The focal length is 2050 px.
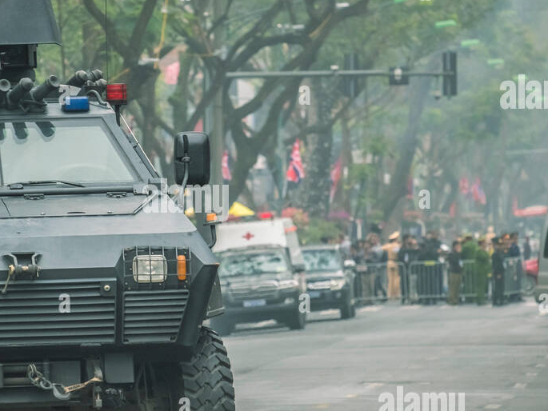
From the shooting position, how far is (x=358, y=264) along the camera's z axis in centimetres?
5463

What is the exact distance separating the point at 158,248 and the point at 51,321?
736 millimetres

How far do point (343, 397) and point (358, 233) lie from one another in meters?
56.6

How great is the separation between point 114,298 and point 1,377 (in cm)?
78

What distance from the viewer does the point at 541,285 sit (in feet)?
138

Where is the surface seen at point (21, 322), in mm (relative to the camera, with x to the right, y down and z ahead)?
(-1416, 656, 11425)

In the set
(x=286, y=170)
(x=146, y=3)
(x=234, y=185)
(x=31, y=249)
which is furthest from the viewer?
(x=286, y=170)

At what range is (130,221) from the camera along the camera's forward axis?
11905 mm

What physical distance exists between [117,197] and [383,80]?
2316 inches

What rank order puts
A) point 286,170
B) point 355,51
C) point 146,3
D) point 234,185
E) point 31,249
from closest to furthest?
1. point 31,249
2. point 146,3
3. point 234,185
4. point 355,51
5. point 286,170

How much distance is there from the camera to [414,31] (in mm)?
59691

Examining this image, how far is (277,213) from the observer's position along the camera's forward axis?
6576 centimetres

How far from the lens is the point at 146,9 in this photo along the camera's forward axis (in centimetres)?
3931

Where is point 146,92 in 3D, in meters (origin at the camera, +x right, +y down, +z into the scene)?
(-2.81, -2.48, 44.90)

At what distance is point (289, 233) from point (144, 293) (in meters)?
32.9

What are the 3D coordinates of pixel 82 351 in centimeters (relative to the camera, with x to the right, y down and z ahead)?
(-109, 83, 1162)

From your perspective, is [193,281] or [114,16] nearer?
[193,281]

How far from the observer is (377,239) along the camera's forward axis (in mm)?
55884

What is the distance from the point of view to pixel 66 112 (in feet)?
42.4

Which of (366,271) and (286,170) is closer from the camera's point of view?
(366,271)

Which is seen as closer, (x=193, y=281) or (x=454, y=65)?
(x=193, y=281)

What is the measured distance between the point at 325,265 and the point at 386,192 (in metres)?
26.3

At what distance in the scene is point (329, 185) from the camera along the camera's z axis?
206 feet
